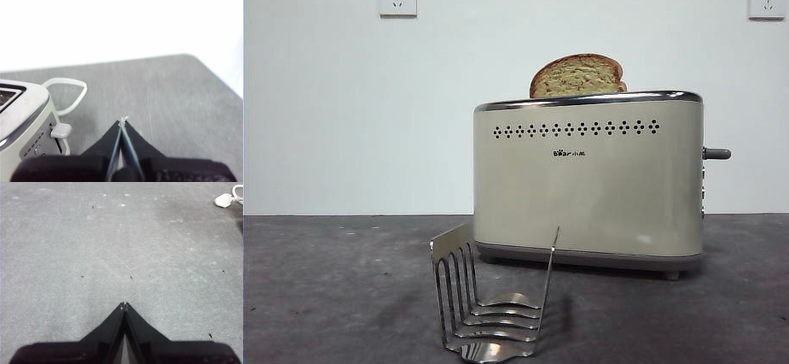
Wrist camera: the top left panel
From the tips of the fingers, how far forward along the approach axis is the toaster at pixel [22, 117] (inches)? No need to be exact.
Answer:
3 in
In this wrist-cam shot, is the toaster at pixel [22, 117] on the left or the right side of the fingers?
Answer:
left
